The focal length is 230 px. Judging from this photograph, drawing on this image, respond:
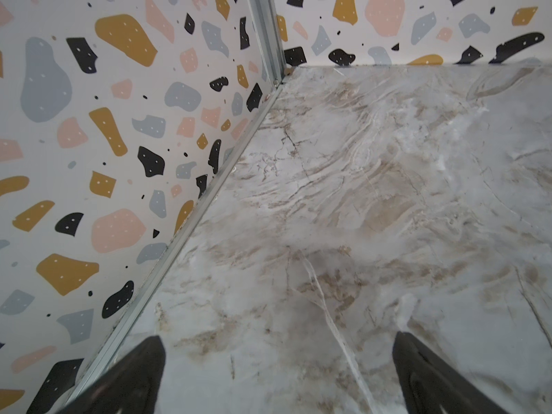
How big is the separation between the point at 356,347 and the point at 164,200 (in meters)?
0.304

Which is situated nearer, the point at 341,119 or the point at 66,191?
the point at 66,191

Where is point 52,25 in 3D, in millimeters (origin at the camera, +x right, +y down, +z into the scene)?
(-200, -152, 222)

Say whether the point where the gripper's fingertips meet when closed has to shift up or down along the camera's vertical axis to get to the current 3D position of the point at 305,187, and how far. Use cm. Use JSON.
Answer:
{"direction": "up", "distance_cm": 7.7}

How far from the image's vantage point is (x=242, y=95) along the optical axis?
448 millimetres

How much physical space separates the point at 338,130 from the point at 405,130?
86mm

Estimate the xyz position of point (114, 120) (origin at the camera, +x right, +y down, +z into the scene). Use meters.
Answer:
(-0.185, -0.092, 0.276)

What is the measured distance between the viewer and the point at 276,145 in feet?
1.163

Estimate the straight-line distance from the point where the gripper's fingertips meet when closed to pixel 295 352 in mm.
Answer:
128

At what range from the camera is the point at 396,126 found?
31.3cm

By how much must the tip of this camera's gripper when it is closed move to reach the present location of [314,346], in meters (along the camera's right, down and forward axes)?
(0.033, 0.059, 0.107)

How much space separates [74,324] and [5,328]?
0.189 ft

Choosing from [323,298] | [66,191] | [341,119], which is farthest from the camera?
[341,119]

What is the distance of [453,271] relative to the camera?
0.202 meters

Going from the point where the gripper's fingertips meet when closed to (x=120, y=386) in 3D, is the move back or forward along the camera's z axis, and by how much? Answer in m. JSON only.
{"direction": "back", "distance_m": 0.023}

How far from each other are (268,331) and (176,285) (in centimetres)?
12.2

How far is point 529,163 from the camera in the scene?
23.8 cm

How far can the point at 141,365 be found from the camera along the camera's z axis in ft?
0.259

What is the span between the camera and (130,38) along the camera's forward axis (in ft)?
0.902

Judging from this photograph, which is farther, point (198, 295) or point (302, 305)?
point (198, 295)

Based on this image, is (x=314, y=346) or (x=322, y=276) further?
(x=322, y=276)

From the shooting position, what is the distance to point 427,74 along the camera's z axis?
13.93 inches

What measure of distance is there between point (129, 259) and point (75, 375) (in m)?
0.140

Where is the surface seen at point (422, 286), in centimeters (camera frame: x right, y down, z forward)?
(13.0, 6.7, 20.2)

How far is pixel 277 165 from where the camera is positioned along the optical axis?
0.332 m

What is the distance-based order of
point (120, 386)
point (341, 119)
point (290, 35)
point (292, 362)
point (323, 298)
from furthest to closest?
1. point (290, 35)
2. point (341, 119)
3. point (323, 298)
4. point (292, 362)
5. point (120, 386)

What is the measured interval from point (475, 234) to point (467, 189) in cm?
5.0
